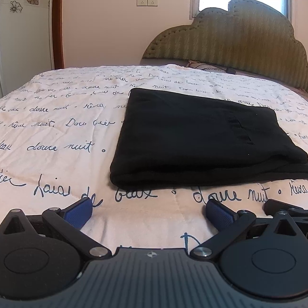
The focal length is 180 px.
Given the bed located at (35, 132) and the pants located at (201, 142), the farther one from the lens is the bed.
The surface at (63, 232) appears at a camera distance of 7.0 cm.
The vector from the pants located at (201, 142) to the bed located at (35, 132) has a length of 23.2 cm.
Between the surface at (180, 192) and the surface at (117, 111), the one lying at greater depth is the surface at (117, 111).
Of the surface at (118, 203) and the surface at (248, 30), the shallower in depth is the surface at (118, 203).
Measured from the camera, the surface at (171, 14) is 113.9 cm away.
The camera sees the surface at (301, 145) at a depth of 25.2 cm.
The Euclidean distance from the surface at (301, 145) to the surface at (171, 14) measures 146.2 cm.
